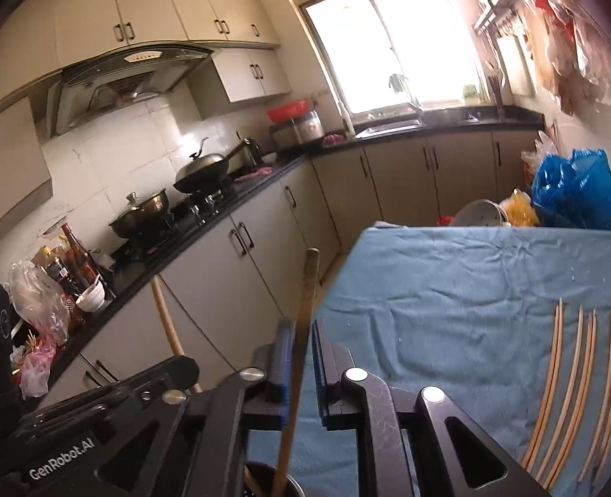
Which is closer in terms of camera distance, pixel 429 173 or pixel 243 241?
pixel 243 241

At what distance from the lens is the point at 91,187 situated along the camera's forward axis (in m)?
0.88

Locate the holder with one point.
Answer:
(295, 488)

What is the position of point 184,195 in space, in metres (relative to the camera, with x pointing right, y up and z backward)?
(-0.726, 0.326, -1.374)

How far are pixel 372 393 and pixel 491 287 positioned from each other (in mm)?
333

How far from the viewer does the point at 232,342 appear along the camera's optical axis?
3.249 ft

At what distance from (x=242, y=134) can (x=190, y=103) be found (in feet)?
1.64

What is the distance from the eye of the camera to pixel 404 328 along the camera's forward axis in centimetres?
29.5

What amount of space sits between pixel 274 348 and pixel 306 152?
1.54 meters

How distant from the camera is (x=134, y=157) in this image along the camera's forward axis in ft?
3.53

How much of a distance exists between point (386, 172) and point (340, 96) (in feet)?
2.94

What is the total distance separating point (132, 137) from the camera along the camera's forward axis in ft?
3.46

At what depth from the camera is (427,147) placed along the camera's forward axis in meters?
1.15

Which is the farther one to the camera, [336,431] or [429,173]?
[429,173]

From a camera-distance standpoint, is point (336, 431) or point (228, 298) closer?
point (336, 431)

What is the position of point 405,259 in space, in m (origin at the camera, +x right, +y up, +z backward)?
(0.172, -0.019, -0.410)

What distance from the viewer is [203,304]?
2.884 feet

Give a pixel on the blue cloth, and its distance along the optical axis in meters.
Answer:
[445,287], 0.325 meters

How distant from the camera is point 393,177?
4.414ft
